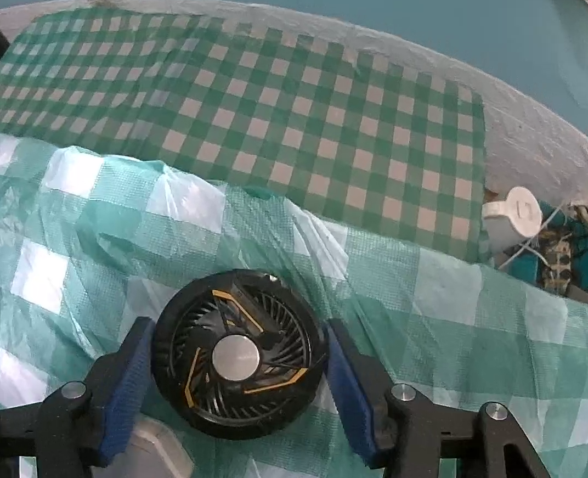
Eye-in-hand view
| nearer the camera, the round black fan at (239, 360) or point (511, 207) | the round black fan at (239, 360) |
| distance camera to the green checked plastic cloth at (33, 281) | 4.9 in |
| point (72, 190) camera depth | 5.3 in |
